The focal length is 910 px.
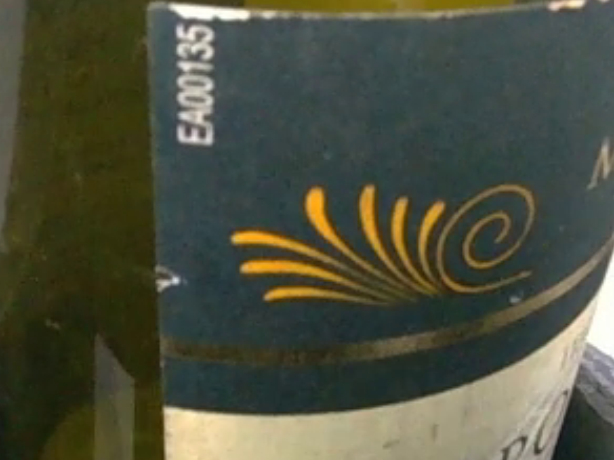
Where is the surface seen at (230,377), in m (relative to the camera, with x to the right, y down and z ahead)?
(-0.006, 0.011, 0.067)

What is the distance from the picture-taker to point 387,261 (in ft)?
0.206

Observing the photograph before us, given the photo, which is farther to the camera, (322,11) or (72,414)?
(72,414)

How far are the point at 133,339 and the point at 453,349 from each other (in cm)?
2.4

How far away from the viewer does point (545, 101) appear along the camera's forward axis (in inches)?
2.38

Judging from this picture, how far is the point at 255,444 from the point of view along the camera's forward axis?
0.071 metres

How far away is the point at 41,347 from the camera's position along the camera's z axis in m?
0.073

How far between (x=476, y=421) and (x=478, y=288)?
0.047ft

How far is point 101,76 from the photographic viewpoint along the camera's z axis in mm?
58

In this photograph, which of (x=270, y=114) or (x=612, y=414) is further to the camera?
(x=612, y=414)

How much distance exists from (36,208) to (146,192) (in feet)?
0.034

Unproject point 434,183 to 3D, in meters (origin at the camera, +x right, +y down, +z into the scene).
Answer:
(0.008, -0.003, 0.060)

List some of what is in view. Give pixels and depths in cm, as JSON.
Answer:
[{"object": "bottle", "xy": [362, 234], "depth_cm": 6.1}]

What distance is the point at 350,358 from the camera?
6.7cm

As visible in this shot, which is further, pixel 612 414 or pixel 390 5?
pixel 612 414

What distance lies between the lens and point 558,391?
3.31 inches

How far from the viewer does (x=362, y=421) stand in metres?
0.070
